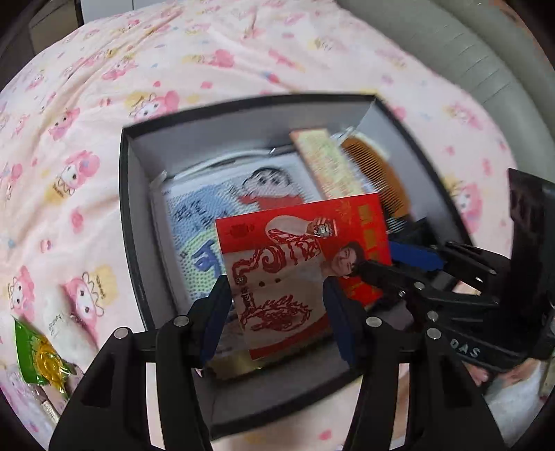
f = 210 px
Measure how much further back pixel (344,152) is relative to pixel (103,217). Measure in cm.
6.0 cm

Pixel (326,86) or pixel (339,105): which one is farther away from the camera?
Pixel (326,86)

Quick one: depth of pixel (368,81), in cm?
31.8 cm

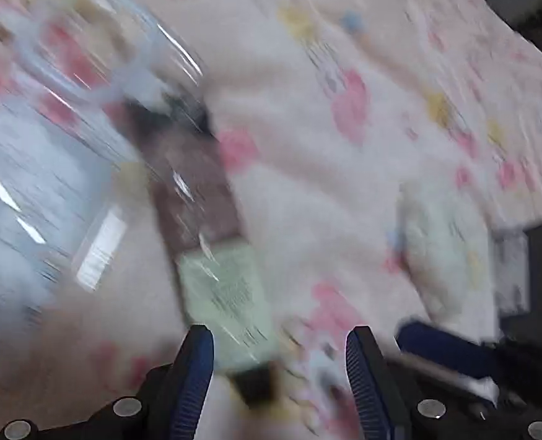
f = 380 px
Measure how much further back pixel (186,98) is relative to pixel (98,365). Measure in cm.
4.6 cm

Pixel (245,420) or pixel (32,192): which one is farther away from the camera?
Pixel (245,420)

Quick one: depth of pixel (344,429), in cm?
15.5 cm

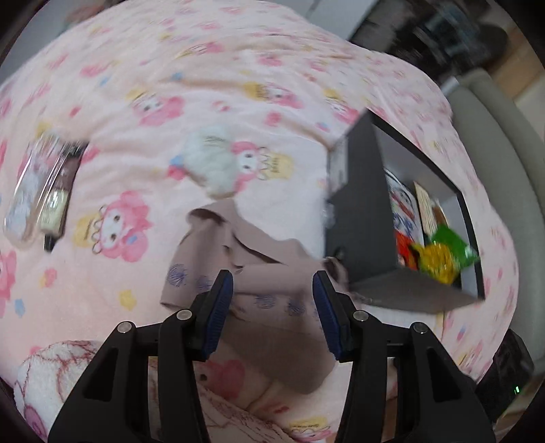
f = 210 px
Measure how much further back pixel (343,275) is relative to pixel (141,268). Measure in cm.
2.7 cm

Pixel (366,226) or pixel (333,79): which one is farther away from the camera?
Pixel (333,79)

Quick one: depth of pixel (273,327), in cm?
15.8 cm

